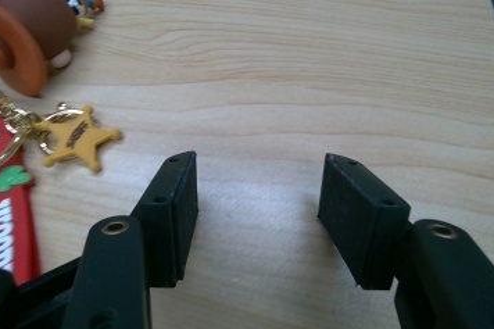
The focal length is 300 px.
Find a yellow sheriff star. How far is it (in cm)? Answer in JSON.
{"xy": [79, 135], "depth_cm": 11.8}
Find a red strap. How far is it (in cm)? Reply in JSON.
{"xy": [6, 251], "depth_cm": 9.5}
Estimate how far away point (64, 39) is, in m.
0.135
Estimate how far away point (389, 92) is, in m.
0.140
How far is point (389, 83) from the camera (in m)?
0.143
